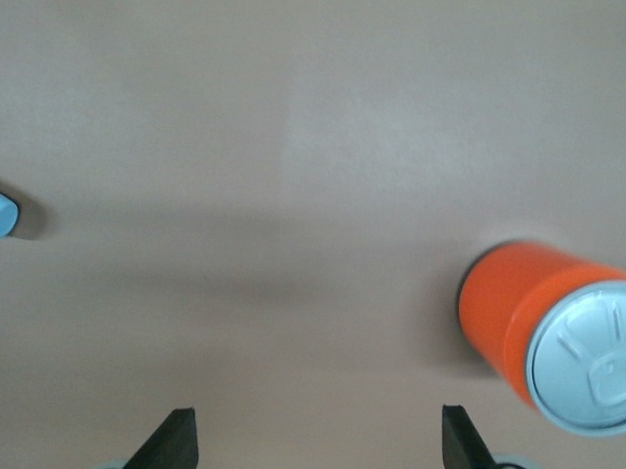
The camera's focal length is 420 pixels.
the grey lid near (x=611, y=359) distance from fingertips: 14.6 in
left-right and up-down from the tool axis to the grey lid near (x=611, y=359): right: 10.9 in; down: 2.6 in
